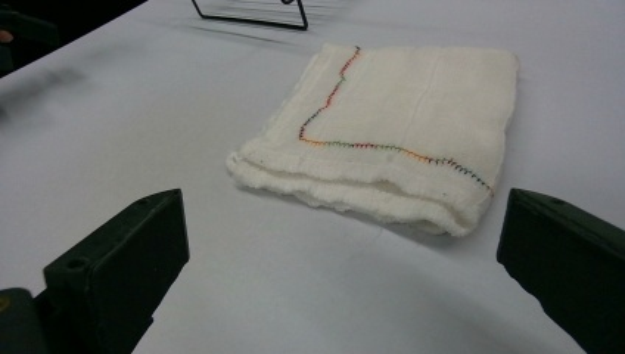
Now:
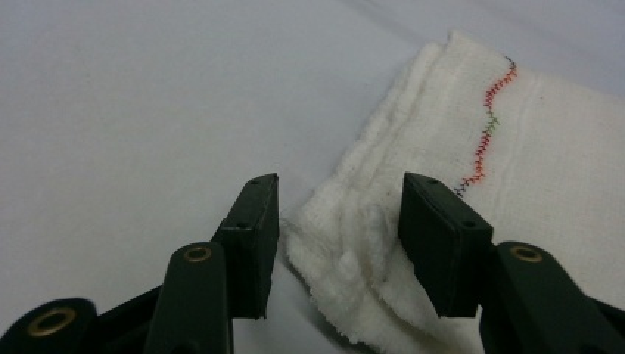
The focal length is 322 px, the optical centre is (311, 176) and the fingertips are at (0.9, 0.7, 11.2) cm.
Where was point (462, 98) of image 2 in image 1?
[327, 74]
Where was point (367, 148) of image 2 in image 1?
[282, 111]
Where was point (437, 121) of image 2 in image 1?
[310, 89]
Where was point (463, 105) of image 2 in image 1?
[327, 77]
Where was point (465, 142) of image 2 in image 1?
[323, 93]
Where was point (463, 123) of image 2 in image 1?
[325, 85]
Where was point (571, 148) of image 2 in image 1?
[384, 78]
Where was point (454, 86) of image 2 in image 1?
[324, 70]
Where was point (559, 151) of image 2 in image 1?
[376, 81]
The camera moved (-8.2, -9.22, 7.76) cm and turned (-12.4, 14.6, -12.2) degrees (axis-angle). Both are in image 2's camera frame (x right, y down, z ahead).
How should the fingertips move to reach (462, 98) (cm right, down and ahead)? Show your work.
Same point in image 1: (327, 74)
Lens distortion: small
With the camera's turn undone = (327, 74) rotated by (12.4, -14.6, 12.2) degrees = (274, -14)
Shift in x = 274 − 462 = -188 px
Pixels from centre = 274 − 311 = -37 px
Depth = (focal length × move right − pixels from centre × move ahead) ÷ shift = (322 × (-8.2) − (-37) × 7.76) ÷ (-188) = (-2640.4 − (-287.12)) ÷ (-188) = -2353.28 ÷ (-188) = 12.5 cm
Right of the camera = (x − centre x) × depth ÷ focal length = (462 − 311) × 12.5 ÷ 322 = 5.9 cm
Down from the camera = (y − centre y) × depth ÷ focal length = (98 − 176) × 12.5 ÷ 322 = -3.0 cm
Offset = (right, down, depth) − fingertips = (5.9, -3.0, 12.5) − (0.9, 0.7, 11.2) = (5.0, -3.7, 1.3) cm
Is that point where the fingertips would close? no
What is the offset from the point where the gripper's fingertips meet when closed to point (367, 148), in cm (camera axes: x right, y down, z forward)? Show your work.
Same point in image 1: (282, 111)
Lens distortion: small
With the camera's turn undone = (282, 111) rotated by (12.4, -14.6, 12.2) degrees = (215, 13)
Shift in x = 215 − 367 = -152 px
Pixels from centre = 215 − 311 = -96 px
Depth = (focal length × move right − pixels from centre × move ahead) ÷ shift = (322 × (-8.2) − (-96) × 7.76) ÷ (-152) = (-2640.4 − (-744.96)) ÷ (-152) = -1895.44 ÷ (-152) = 12.5 cm
Right of the camera = (x − centre x) × depth ÷ focal length = (367 − 311) × 12.5 ÷ 322 = 2.2 cm
Down from the camera = (y − centre y) × depth ÷ focal length = (148 − 176) × 12.5 ÷ 322 = -1.1 cm
Offset = (right, down, depth) − fingertips = (2.2, -1.1, 12.5) − (0.9, 0.7, 11.2) = (1.3, -1.8, 1.3) cm
Is that point where the fingertips would close? no
